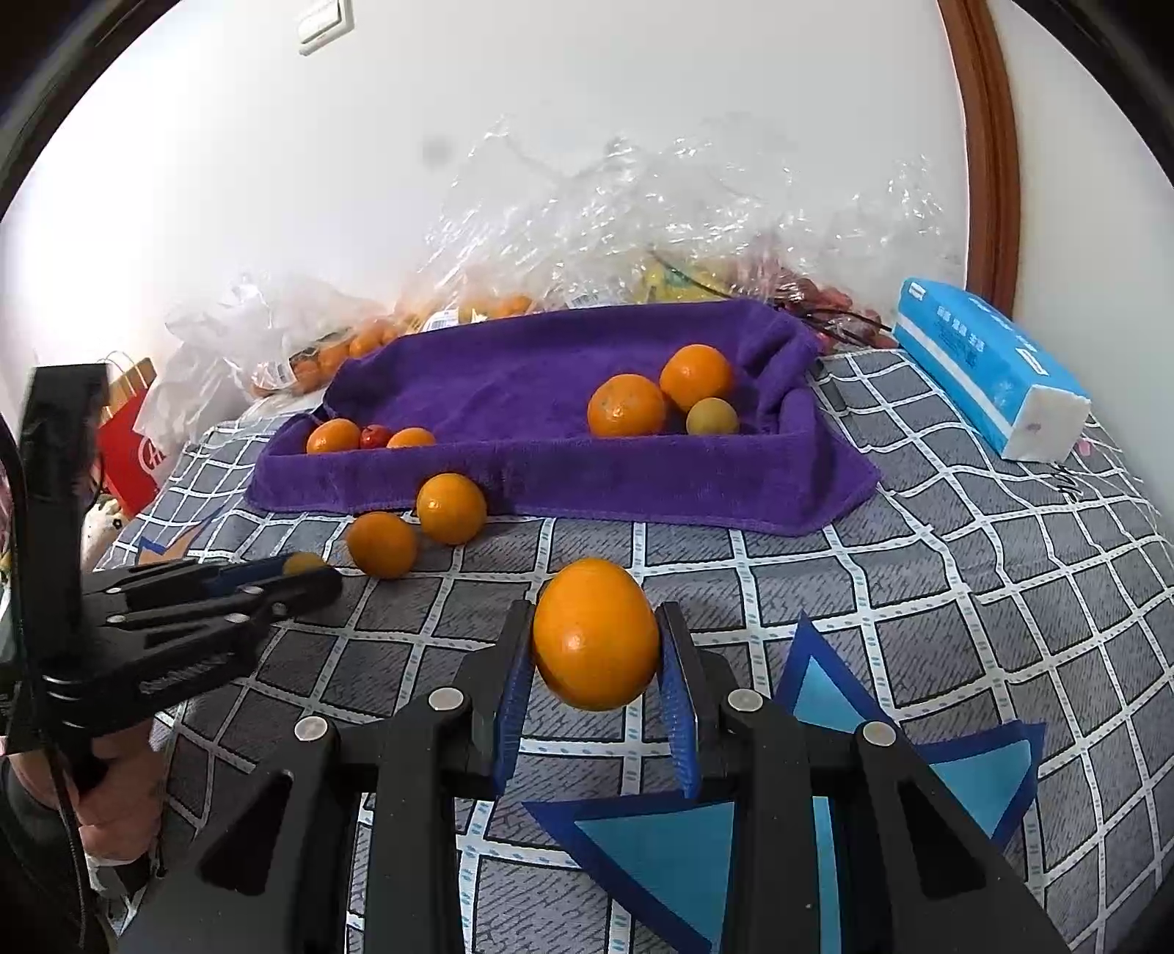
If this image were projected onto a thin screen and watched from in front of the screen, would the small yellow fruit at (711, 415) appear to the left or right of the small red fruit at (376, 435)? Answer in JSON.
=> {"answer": "right"}
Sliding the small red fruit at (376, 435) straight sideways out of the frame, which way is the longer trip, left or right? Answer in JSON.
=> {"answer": "right"}
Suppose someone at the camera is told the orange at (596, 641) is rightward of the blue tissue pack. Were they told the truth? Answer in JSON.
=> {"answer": "no"}
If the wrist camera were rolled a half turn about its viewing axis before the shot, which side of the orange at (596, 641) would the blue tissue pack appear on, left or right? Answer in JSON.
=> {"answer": "left"}
